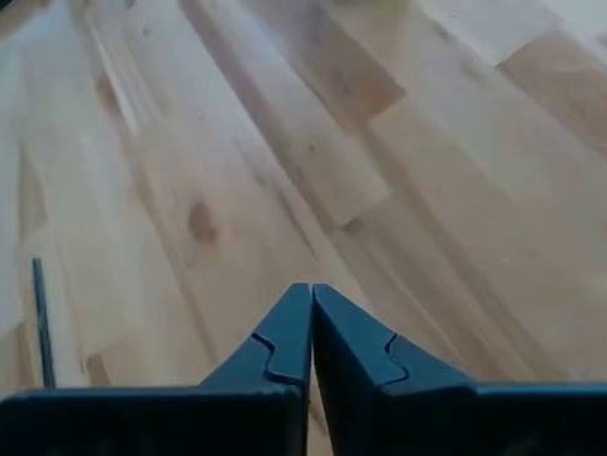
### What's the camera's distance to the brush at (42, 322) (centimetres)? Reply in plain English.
About 27.6 cm from the camera.

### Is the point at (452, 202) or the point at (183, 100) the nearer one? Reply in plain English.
The closer one is the point at (452, 202).

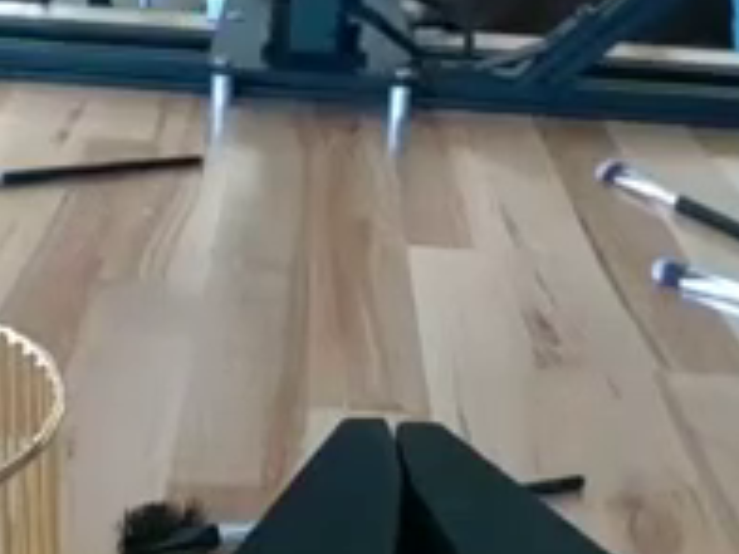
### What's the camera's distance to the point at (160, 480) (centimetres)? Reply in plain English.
About 38.1 cm from the camera.

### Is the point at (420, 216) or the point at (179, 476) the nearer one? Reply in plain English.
The closer one is the point at (179, 476).

